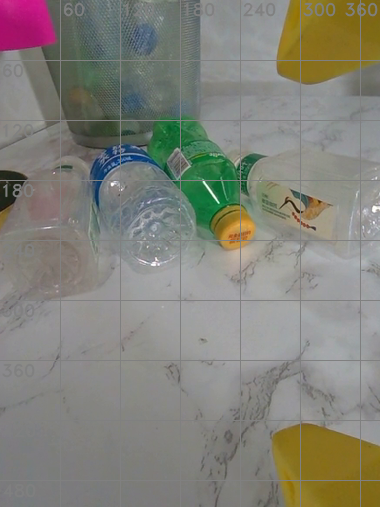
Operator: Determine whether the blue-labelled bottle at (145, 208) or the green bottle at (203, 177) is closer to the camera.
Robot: The blue-labelled bottle is in front.
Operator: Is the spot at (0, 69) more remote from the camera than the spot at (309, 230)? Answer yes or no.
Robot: Yes.
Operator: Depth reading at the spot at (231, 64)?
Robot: 0.719 m, roughly.
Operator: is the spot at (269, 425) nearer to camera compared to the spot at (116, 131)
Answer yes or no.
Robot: Yes.
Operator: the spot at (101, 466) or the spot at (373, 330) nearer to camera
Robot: Looks like the spot at (101, 466).
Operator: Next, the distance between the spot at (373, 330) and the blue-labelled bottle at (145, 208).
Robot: About 0.158 m apart.
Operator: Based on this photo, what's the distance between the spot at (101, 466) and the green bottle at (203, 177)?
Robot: I'd say 0.207 m.
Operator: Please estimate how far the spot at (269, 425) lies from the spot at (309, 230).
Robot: roughly 0.141 m
